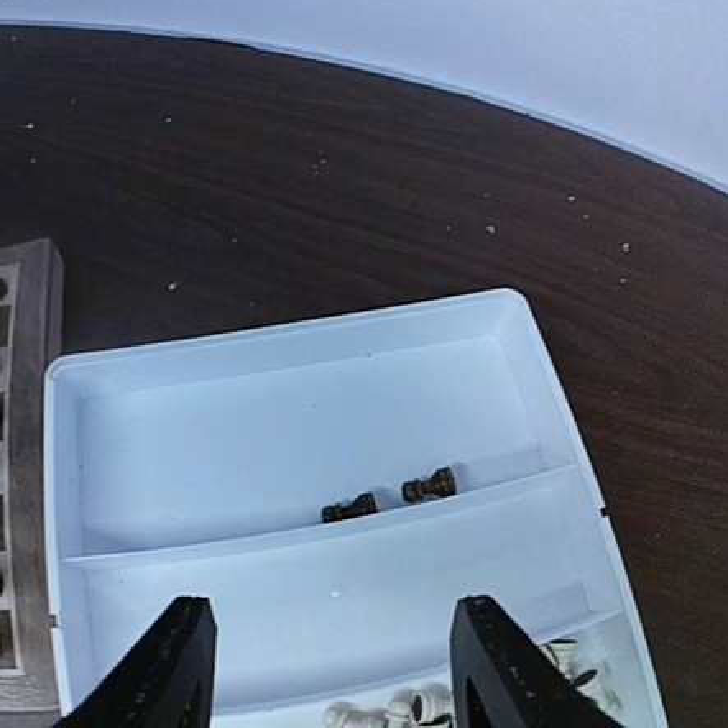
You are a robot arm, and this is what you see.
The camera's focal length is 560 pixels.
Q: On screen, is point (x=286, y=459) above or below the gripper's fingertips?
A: Point (x=286, y=459) appears above the gripper's fingertips in the photo.
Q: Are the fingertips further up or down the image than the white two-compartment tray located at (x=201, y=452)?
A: The fingertips are further down in the image.
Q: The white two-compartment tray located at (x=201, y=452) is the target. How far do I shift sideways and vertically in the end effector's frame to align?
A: Move the gripper 0.068 metres to the left and 0.092 metres down.
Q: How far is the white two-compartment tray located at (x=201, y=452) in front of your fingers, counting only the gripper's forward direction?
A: 0.178 metres or so.
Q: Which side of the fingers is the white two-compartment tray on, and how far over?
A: 0.068 metres to the left or so.
